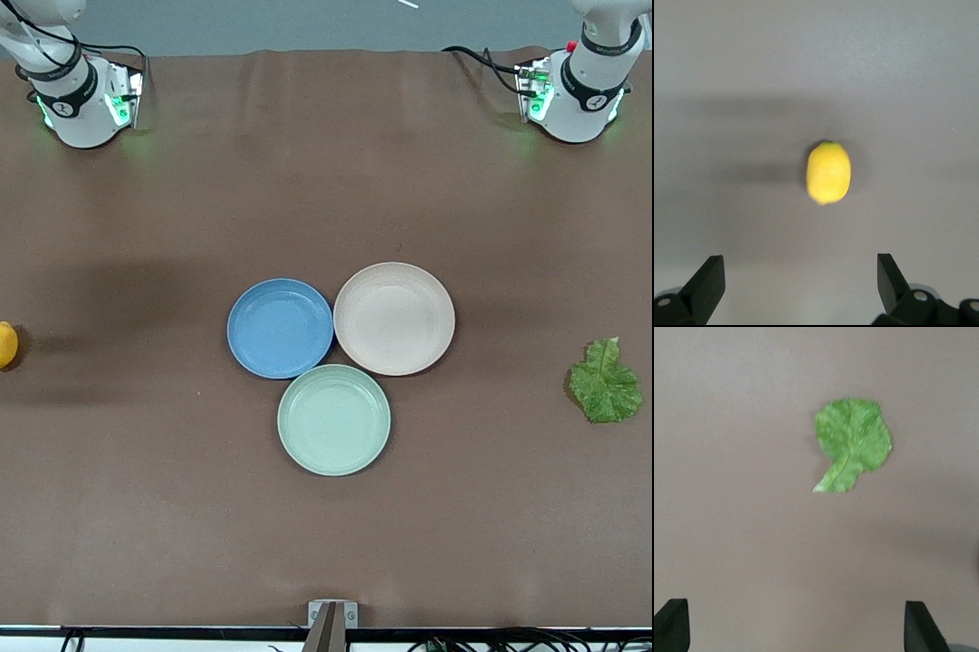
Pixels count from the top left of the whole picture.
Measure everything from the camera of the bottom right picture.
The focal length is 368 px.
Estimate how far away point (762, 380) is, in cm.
59.2
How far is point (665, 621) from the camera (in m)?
0.13
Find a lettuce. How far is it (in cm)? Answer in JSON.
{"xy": [852, 440], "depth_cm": 59.1}
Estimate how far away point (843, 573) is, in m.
0.64
